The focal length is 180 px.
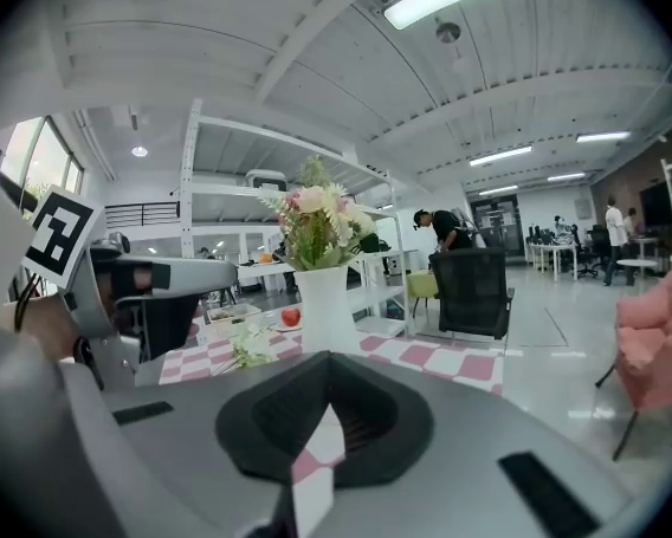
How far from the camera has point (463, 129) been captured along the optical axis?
2.15 meters

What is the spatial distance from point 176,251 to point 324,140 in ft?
17.85

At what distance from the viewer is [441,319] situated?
118.8 centimetres

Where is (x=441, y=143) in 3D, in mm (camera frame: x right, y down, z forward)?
(1958, -2307, 2609)

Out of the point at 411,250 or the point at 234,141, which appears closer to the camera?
the point at 234,141

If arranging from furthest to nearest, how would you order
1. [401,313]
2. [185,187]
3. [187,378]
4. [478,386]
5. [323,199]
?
[401,313] > [185,187] > [187,378] > [478,386] > [323,199]

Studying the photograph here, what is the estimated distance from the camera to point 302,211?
0.21 metres

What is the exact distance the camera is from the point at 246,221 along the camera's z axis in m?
1.36

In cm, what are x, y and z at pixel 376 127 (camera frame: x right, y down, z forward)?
(61.3, -211.1, 220.7)

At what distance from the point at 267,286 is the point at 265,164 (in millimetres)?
4909

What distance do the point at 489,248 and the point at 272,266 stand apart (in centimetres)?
121.3

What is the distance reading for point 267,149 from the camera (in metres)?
1.05

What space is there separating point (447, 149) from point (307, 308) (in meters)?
4.17

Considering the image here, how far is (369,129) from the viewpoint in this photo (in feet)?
7.39

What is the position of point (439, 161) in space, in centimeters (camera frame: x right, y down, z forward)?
(230.4, -238.6, 328.9)

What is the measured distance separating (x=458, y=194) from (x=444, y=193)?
40.0cm

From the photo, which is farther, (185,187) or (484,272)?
(484,272)

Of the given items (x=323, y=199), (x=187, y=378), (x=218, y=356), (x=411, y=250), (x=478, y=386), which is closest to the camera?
(x=323, y=199)

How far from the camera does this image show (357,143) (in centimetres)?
238.9

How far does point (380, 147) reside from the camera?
8.224ft

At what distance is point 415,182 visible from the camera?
12.961 feet

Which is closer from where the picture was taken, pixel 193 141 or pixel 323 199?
pixel 323 199

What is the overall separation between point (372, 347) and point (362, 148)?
2.94m
